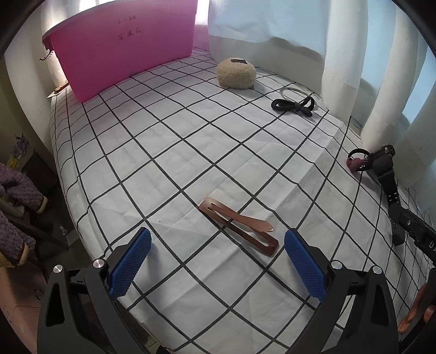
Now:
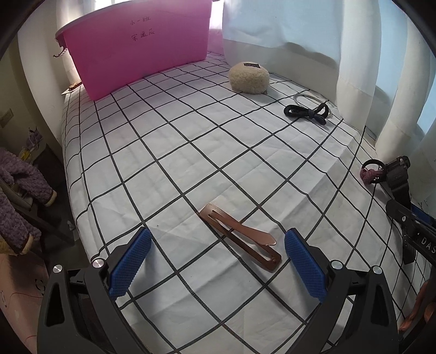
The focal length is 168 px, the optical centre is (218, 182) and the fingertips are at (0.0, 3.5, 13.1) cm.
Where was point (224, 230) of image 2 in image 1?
[224, 221]
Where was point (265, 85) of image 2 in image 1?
[252, 80]
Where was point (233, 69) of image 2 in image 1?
[220, 66]
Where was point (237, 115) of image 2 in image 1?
[227, 111]
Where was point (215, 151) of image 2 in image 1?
[209, 147]
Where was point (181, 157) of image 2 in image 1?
[176, 154]
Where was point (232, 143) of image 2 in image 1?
[223, 138]
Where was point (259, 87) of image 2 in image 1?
[246, 82]
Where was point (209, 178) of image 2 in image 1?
[205, 173]
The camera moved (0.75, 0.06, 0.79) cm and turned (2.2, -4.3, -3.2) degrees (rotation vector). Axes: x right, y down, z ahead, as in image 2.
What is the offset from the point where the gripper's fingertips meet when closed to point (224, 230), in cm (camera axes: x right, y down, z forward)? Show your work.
Match in image 1: (224, 221)
Lens distortion: small
Without the rotation = (224, 221) rotated by (-2.2, 4.3, 3.2) degrees = (234, 229)
Shift in x = 234 - 224 = 10 px
Pixels from centre = 234 - 218 = 16 px
Depth = (focal length × move right - pixels from centre × move ahead) / shift = (168 × 0.75 - 16 × 0.79) / 10 = (126 - 12.64) / 10 = 113.36 / 10 = 11.3 cm
Right of the camera ≈ 0.4 cm
Down from the camera ≈ 3.4 cm
Offset = (right, down, depth) - fingertips = (0.4, 3.4, 11.3) - (0.0, 3.5, 13.1) = (0.4, -0.1, -1.8) cm
Would the fingertips close on that exact spot? yes
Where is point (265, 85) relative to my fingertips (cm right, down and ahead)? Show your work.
Match in image 1: (252, 80)
Lens distortion: too large to triangulate
Estimated depth ≈ 22.1 cm
Right of the camera ≈ 7.2 cm
Down from the camera ≈ -14.9 cm
Offset = (right, down, depth) - fingertips = (7.2, -14.9, 22.1) - (0.0, 3.5, 13.1) = (7.2, -18.4, 9.0) cm
Would the fingertips close on that exact spot? no
